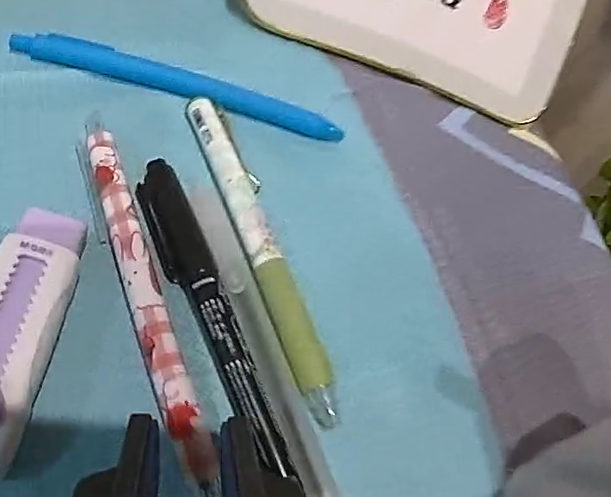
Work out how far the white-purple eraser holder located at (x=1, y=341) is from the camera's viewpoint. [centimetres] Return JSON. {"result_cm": 11.2}
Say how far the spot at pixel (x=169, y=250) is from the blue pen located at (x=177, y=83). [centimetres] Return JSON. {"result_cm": 7.9}
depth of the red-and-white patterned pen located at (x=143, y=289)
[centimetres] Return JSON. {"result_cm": 14.2}
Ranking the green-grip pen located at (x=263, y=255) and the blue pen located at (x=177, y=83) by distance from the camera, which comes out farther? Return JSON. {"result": "blue pen"}
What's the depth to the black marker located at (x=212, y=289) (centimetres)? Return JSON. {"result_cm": 15.2}
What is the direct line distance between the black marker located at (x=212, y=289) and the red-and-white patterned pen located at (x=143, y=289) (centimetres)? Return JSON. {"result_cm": 2.1}
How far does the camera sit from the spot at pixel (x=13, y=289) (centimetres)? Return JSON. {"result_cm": 12.1}
